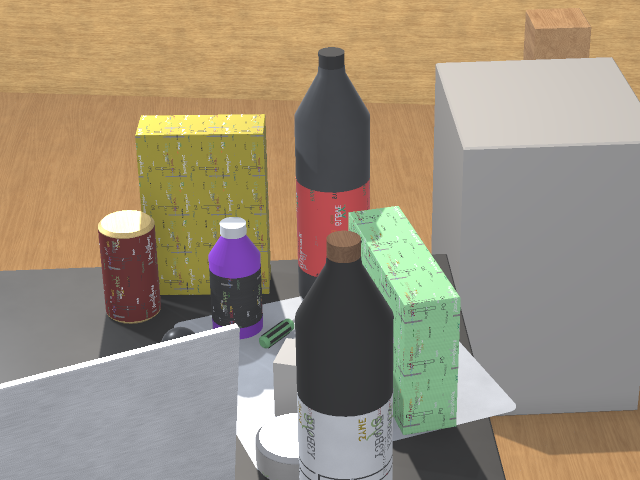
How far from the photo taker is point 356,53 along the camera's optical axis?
4.64m

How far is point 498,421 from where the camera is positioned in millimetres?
3170

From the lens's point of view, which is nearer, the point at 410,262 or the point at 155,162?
the point at 410,262

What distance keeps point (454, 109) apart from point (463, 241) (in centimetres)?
28.1

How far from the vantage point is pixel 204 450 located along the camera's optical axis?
140.3 cm

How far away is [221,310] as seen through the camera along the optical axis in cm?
170.4

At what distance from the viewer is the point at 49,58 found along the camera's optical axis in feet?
15.64

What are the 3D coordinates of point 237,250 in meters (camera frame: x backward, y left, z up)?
(-1.673, 0.094, -0.012)

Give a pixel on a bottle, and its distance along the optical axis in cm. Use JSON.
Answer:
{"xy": [329, 162], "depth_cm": 168.5}

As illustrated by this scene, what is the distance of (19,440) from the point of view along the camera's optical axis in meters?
1.29

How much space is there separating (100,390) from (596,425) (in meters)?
2.03

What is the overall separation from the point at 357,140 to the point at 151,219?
259mm

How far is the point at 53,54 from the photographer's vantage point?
15.611 ft

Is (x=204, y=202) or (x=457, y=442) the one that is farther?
(x=204, y=202)

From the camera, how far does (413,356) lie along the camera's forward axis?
150.1 cm

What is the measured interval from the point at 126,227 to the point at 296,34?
9.838 feet

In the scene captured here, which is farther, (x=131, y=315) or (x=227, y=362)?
(x=131, y=315)

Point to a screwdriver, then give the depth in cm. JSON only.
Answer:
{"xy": [276, 333], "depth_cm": 170.1}

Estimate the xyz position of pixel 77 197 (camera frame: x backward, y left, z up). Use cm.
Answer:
(-415.1, 68.3, 12.0)
